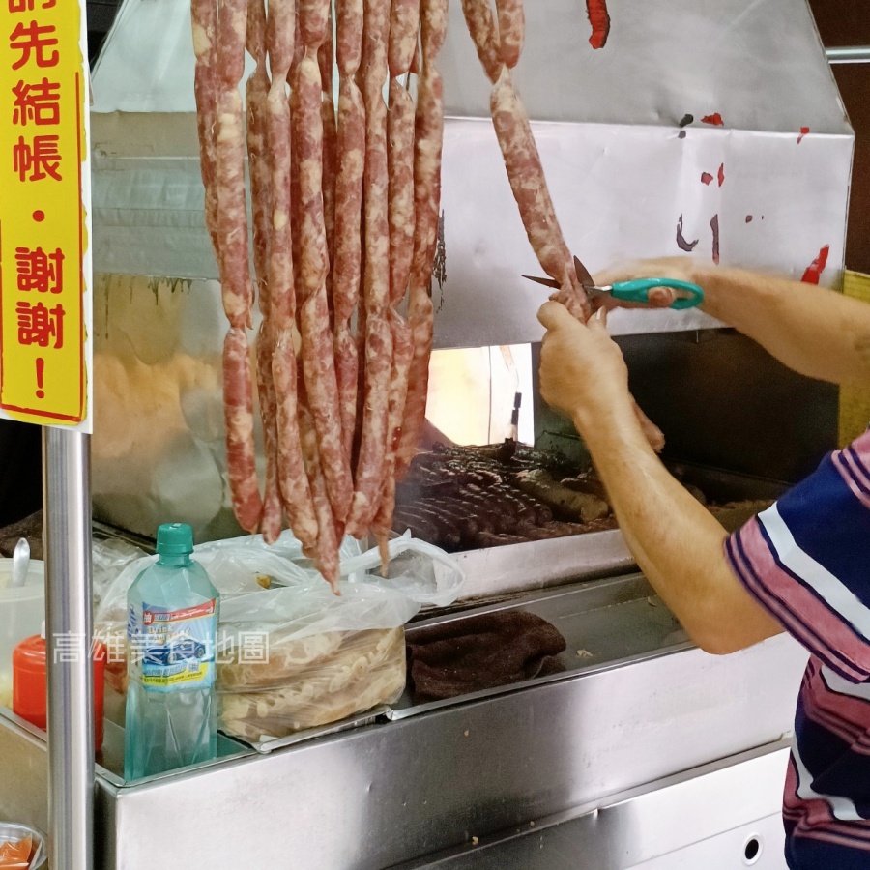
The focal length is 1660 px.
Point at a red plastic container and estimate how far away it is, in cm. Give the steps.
Position in the image: (38, 683)
Opposite edges: (13, 668), (102, 706)
Size in the image = √((102 − 13)² + (706 − 668)²) = 97 px
True size ≈ 9.0 cm
Depth = focal length × true size / size in the image = 1660 × 9.0 / 97 = 154.0 cm
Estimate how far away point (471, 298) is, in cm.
178.7
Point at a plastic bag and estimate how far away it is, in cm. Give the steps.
Position in the image: (301, 627)
Opposite edges: (109, 653), (457, 595)
Size in the image = √((457 − 109)² + (653 − 595)²) = 353 px
True size ≈ 33.4 cm
Depth = focal length × true size / size in the image = 1660 × 33.4 / 353 = 157.1 cm
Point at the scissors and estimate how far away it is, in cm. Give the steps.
Position in the image: (631, 288)
Opposite edges: (523, 276), (703, 296)
Size in the image = √((703 − 523)² + (296 − 276)²) = 181 px
True size ≈ 17.7 cm
Depth = focal length × true size / size in the image = 1660 × 17.7 / 181 = 162.3 cm
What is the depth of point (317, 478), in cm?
153.4
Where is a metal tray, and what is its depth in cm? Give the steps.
Position in the image: (583, 626)
Opposite edges: (386, 713), (667, 609)
Size in the image = √((667 − 386)² + (713 − 609)²) = 300 px
True size ≈ 34.2 cm
Depth = focal length × true size / size in the image = 1660 × 34.2 / 300 = 189.2 cm
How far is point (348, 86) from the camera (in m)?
1.471
